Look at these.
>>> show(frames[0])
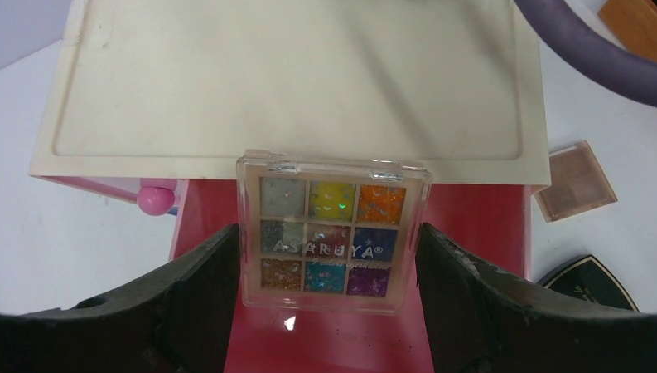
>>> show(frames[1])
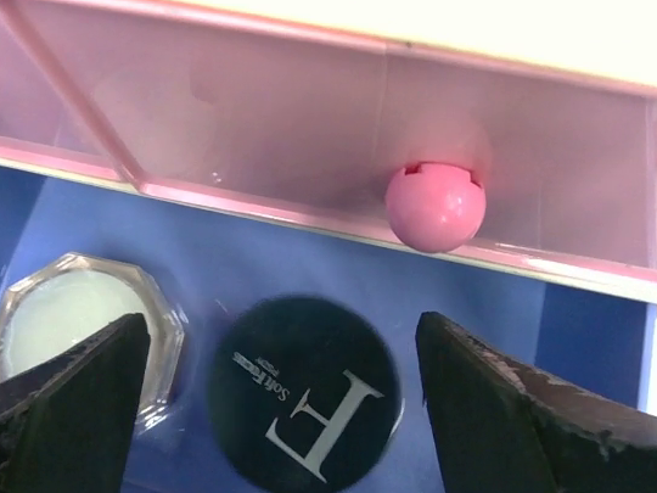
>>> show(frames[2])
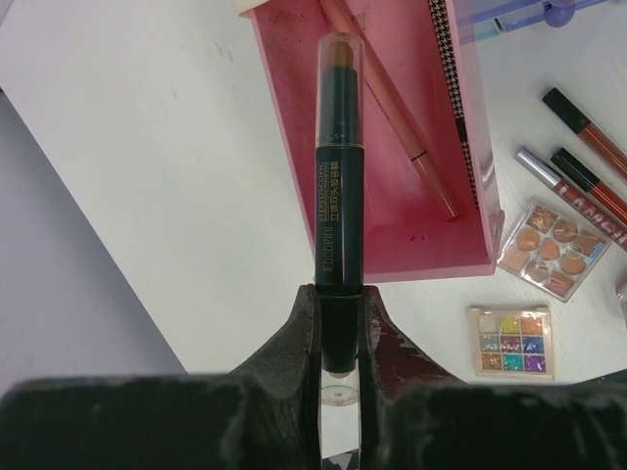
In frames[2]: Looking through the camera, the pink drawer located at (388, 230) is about 8.4 inches away.
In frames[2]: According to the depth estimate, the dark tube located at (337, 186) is 4.9 inches from the camera.
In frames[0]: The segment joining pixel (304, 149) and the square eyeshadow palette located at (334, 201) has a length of 1.3 inches.
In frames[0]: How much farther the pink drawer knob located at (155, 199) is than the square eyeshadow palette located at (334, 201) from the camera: 2.6 inches.
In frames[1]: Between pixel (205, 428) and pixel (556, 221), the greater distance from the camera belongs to pixel (205, 428).
